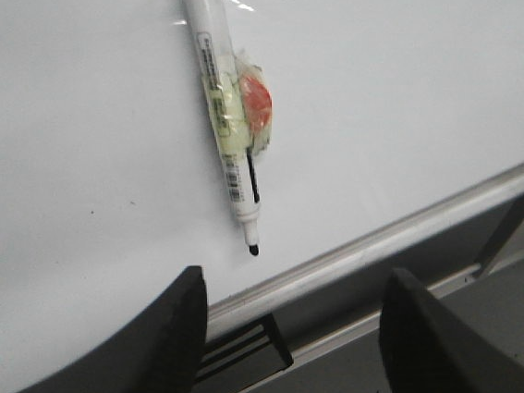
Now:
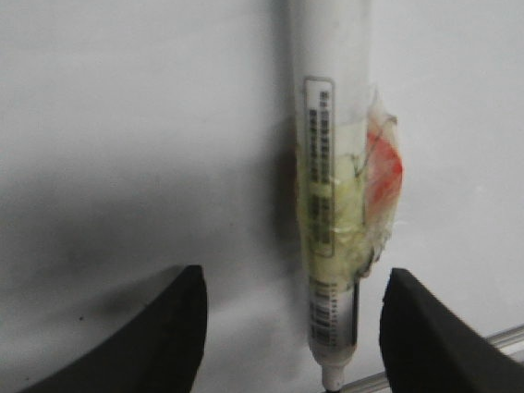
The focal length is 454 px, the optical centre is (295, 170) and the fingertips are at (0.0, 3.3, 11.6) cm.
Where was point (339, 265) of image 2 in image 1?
[234, 141]
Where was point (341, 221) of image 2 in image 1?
[230, 112]
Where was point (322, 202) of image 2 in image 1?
[217, 101]
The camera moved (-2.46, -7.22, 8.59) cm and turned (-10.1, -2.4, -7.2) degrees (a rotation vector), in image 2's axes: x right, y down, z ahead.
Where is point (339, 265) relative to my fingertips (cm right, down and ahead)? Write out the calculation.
Match in image 1: (234, 141)
Lens distortion: small
Without the rotation = (234, 141) rotated by (10.1, 2.4, 7.2) degrees = (261, 53)
Shift in y = 53 - 265 = -212 px
Pixels from centre = 53 - 170 = -117 px
Depth = (focal length * move down - pixels from centre * move ahead) / shift = (454 * (-7.22) - (-117) * 8.59) / (-212) = (-3277.88 - (-1005.03)) / (-212) = -2272.85 / (-212) = 10.7 cm
Right of the camera = (x - centre x) * depth / focal length = (339 - 295) * 10.7 / 454 = 1.0 cm
Down from the camera = (y - centre y) * depth / focal length = (265 - 170) * 10.7 / 454 = 2.2 cm
From the fingertips = (right, down, depth) - fingertips = (1.0, 2.2, 10.7) - (0.0, 3.3, 11.6) = (1.0, -1.1, -0.9) cm
Between the fingers? maybe
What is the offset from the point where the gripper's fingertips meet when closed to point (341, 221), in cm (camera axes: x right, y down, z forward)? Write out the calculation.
Match in image 1: (230, 112)
Lens distortion: small
Without the rotation = (230, 112) rotated by (10.1, 2.4, 7.2) degrees = (260, 22)
Shift in y = 22 - 221 = -199 px
Pixels from centre = 22 - 170 = -148 px
Depth = (focal length * move down - pixels from centre * move ahead) / shift = (454 * (-7.22) - (-148) * 8.59) / (-199) = (-3277.88 - (-1271.32)) / (-199) = -2006.56 / (-199) = 10.1 cm
Right of the camera = (x - centre x) * depth / focal length = (341 - 295) * 10.1 / 454 = 1.0 cm
Down from the camera = (y - centre y) * depth / focal length = (221 - 170) * 10.1 / 454 = 1.1 cm
From the fingertips = (right, down, depth) - fingertips = (1.0, 1.1, 10.1) - (0.0, 3.3, 11.6) = (1.0, -2.2, -1.5) cm
Between the fingers? no
